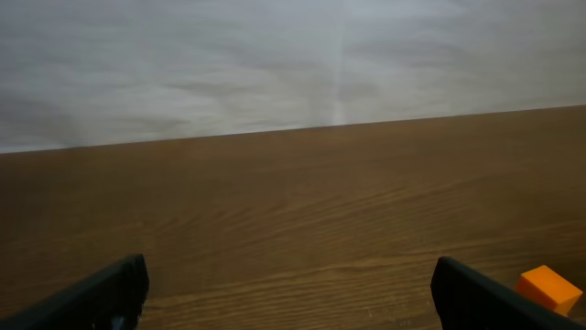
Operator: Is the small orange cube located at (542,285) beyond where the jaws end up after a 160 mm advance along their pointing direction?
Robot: no
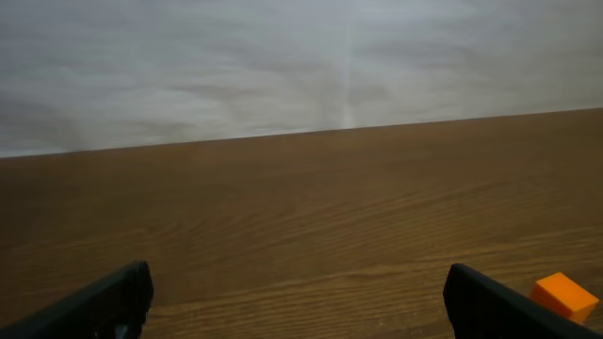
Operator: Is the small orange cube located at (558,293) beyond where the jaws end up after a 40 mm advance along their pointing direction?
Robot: yes
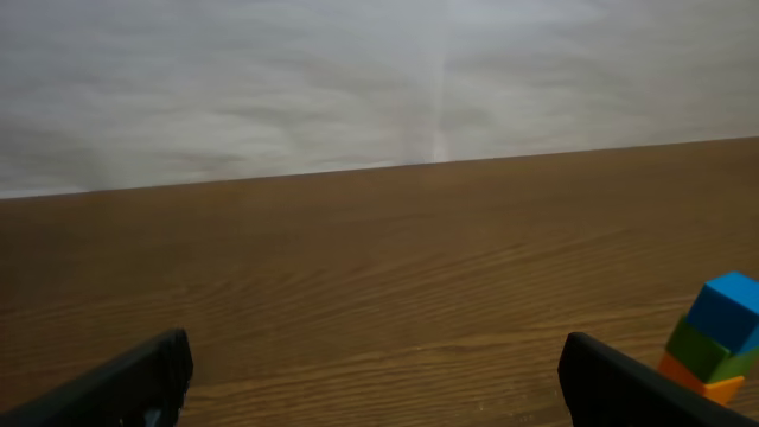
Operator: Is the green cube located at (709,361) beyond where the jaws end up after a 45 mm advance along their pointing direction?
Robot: yes
